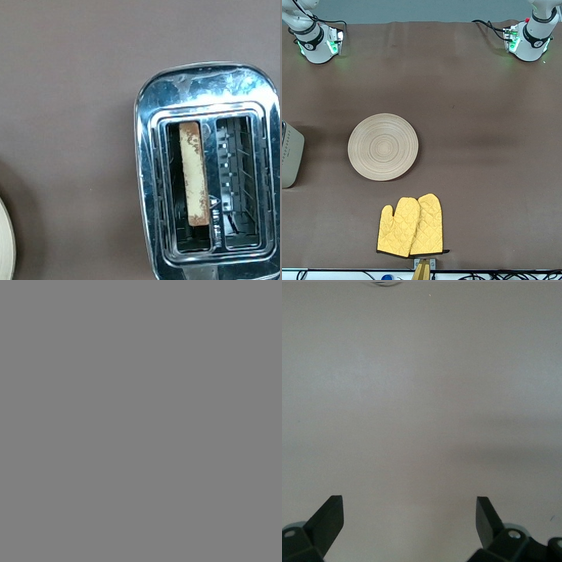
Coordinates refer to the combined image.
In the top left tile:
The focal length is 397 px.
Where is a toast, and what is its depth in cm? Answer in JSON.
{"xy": [193, 174], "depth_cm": 40.9}
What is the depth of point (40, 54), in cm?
59.0
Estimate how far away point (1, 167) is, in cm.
61.1
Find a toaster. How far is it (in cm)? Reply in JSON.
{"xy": [270, 189], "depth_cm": 41.8}
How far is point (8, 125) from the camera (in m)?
0.60
